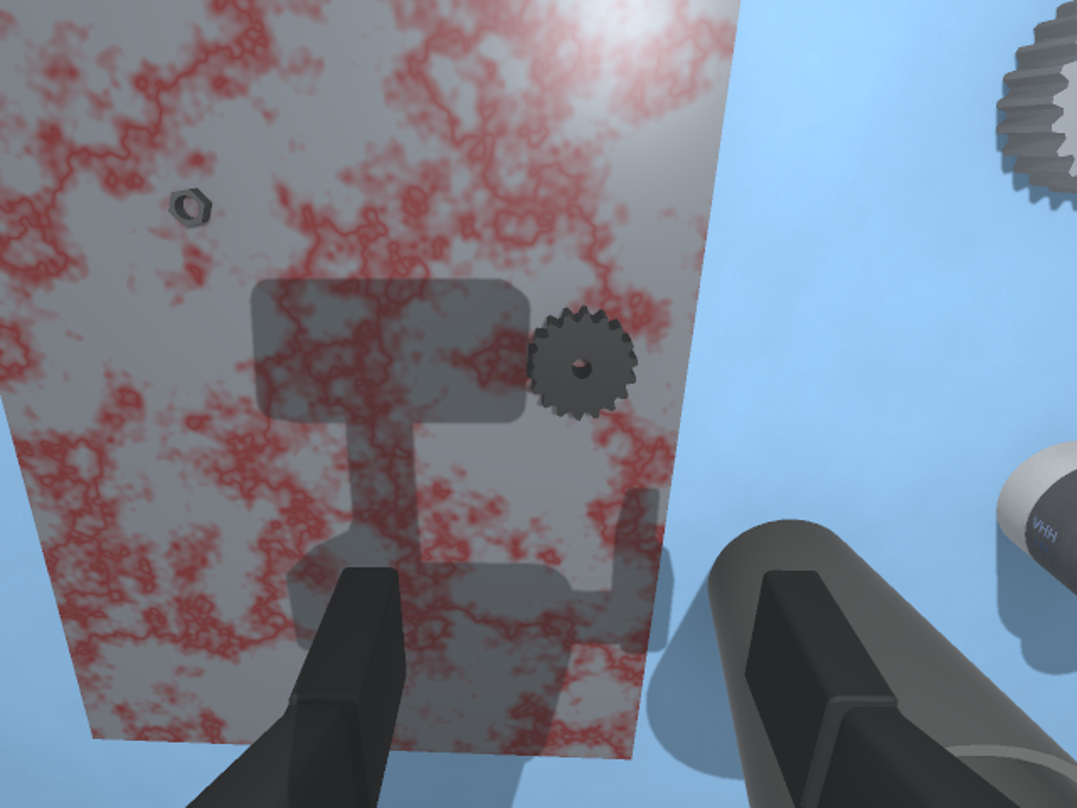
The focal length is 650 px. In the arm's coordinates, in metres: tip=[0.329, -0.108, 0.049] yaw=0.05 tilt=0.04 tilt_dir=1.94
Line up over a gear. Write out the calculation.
Gear: pixel (584, 379)
Where the gripper would land: (561, 413)
Gap right in the picture ≈ 0.007 m
Gap up in the picture ≈ 0.017 m
Picture right, in the arm's axes = (cos(yaw), sin(yaw)) = (cos(0.05), sin(0.05)) = (0.999, 0.050)
Picture up, in the arm's axes = (-sin(yaw), cos(yaw)) = (-0.050, 0.999)
Move = gap right * picture right + gap up * picture up = 0.007 * (0.999, 0.050) + 0.017 * (-0.050, 0.999) = (0.006, 0.017) m
Goal = tip + move = (0.329, -0.108) + (0.006, 0.017) = (0.335, -0.091) m
Distance to move = sqrt(0.006^2 + 0.017^2) = 0.018 m
Already lined up (within 0.02 m)? 0.018 < 0.02, so yes
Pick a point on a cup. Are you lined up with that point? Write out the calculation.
Cup: pixel (901, 657)
Where the gripper would land: (561, 413)
Gap right in the picture ≈ 0.082 m
Gap up in the picture ≈ -0.032 m
Picture right, in the arm's axes = (cos(yaw), sin(yaw)) = (cos(0.05), sin(0.05)) = (0.999, 0.050)
Picture up, in the arm's axes = (-sin(yaw), cos(yaw)) = (-0.050, 0.999)
Move = gap right * picture right + gap up * picture up = 0.082 * (0.999, 0.050) + (-0.032) * (-0.050, 0.999) = (0.084, -0.028) m
Goal = tip + move = (0.329, -0.108) + (0.084, -0.028) = (0.413, -0.136) m
Distance to move = sqrt(0.084^2 + (-0.028)^2) = 0.089 m
Lined up (within 0.02 m)? 0.089 >= 0.02, so no
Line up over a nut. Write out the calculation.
Nut: pixel (180, 212)
Where the gripper would land: (561, 413)
Gap right in the picture ≈ -0.113 m
Gap up in the picture ≈ 0.063 m
Picture right, in the arm's axes = (cos(yaw), sin(yaw)) = (cos(0.05), sin(0.05)) = (0.999, 0.050)
Picture up, in the arm's axes = (-sin(yaw), cos(yaw)) = (-0.050, 0.999)
Move = gap right * picture right + gap up * picture up = -0.113 * (0.999, 0.050) + 0.063 * (-0.050, 0.999) = (-0.116, 0.057) m
Goal = tip + move = (0.329, -0.108) + (-0.116, 0.057) = (0.213, -0.051) m
Distance to move = sqrt((-0.116)^2 + 0.057^2) = 0.129 m
Already lined up (within 0.02 m)? 0.129 >= 0.02, so no
